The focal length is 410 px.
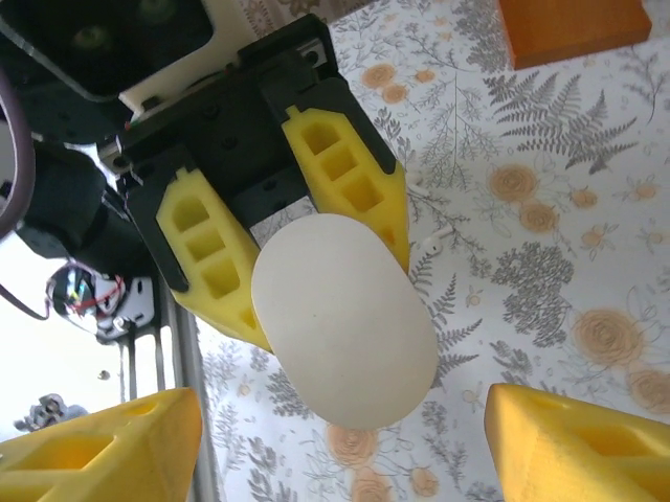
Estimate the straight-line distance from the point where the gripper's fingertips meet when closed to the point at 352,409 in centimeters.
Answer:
0.8

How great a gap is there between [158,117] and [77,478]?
0.380 ft

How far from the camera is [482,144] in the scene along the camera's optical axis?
39.1 centimetres

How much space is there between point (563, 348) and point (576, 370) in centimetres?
1.6

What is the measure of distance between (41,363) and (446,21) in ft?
1.96

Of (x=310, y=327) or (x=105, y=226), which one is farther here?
(x=105, y=226)

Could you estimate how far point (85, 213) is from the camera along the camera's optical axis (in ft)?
1.20

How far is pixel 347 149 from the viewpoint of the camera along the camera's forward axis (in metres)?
0.13

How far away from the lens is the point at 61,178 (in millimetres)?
344

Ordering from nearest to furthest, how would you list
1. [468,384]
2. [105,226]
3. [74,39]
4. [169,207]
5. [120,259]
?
[74,39] → [169,207] → [468,384] → [105,226] → [120,259]

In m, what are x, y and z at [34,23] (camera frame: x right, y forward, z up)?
(-0.067, 0.090, 0.050)

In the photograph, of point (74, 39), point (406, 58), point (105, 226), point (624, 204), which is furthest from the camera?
point (406, 58)

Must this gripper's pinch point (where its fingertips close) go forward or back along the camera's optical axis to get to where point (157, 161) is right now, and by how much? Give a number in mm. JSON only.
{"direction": "forward", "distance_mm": 42}

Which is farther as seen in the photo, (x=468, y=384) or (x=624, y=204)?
(x=624, y=204)

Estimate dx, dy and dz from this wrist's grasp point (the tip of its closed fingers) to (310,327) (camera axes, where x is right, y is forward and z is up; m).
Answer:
(-0.008, 0.009, 0.016)

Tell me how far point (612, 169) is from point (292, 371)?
35.3cm

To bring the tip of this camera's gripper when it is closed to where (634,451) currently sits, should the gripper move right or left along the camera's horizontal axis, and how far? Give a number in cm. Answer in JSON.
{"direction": "right", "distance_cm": 4.9}

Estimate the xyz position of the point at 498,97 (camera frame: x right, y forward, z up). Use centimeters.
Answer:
(16.3, 41.2, 15.5)

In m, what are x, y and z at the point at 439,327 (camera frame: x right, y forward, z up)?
(0.080, 0.321, -0.061)

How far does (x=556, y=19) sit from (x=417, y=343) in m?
0.46

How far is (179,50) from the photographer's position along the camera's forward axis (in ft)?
0.37

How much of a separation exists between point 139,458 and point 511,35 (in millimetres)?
494

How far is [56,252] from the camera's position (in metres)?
0.37

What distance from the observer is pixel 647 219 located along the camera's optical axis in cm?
31.3

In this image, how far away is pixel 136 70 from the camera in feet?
0.37

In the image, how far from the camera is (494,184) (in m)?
0.37
